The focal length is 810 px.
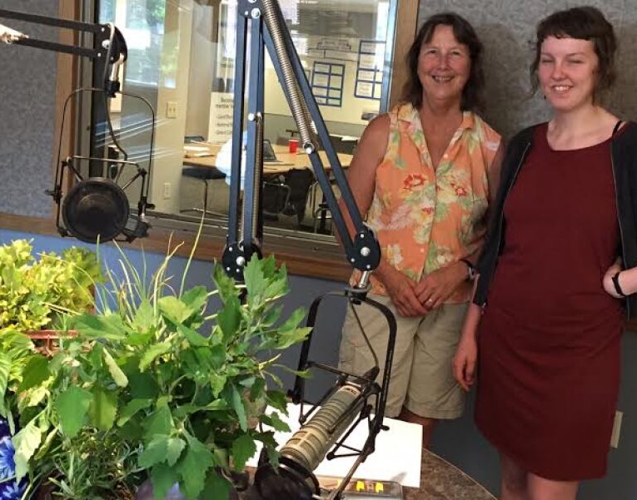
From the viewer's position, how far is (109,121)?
1533 millimetres

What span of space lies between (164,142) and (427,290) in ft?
3.98

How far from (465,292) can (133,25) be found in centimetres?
149

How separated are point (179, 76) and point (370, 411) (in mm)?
1830

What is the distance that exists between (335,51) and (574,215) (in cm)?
106

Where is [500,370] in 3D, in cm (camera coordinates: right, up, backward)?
(45, -30, -198)

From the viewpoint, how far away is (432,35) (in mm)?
2080

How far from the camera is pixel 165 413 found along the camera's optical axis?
84cm

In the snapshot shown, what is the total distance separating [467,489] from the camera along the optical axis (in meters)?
1.27

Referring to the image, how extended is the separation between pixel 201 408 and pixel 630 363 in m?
1.76

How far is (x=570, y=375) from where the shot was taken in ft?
6.14

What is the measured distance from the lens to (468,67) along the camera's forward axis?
2.09m

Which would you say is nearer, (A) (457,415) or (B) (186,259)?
(A) (457,415)

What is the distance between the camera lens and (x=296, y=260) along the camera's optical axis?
2.59 meters

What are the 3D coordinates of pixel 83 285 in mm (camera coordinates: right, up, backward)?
(-333, -51, -1148)

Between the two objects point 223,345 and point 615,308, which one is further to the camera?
point 615,308

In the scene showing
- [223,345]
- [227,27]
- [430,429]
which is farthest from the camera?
[227,27]

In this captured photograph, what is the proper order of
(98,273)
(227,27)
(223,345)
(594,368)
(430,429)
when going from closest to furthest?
(223,345), (98,273), (594,368), (430,429), (227,27)

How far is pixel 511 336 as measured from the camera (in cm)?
194

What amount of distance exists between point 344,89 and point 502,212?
2.72ft

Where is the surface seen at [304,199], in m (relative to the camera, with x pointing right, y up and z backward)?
(-0.05, 0.17, -2.67)

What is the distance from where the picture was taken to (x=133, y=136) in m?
2.85

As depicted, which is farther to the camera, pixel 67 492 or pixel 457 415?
pixel 457 415
